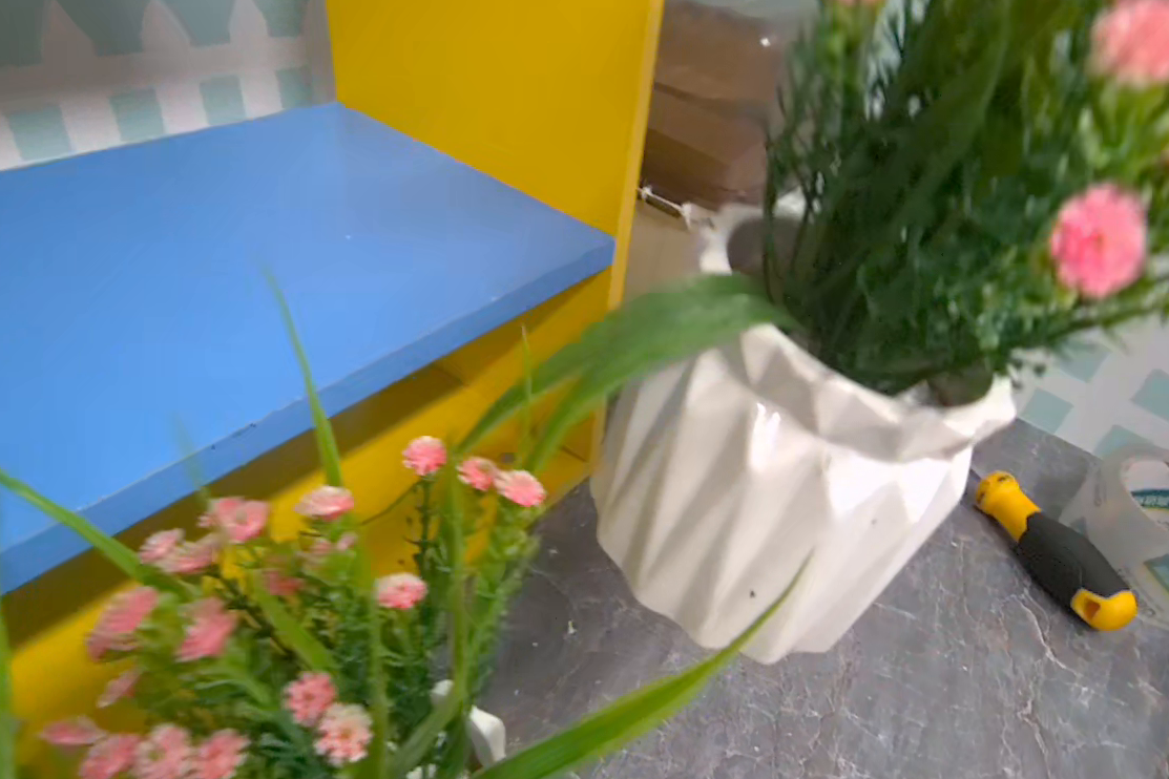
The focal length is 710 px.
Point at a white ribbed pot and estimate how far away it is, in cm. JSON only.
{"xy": [765, 465], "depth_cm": 16.4}
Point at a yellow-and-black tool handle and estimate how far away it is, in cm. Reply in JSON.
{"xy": [1072, 570], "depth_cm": 39.4}
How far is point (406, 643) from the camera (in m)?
0.148
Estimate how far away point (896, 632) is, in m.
0.373
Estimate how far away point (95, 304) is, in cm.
23.5
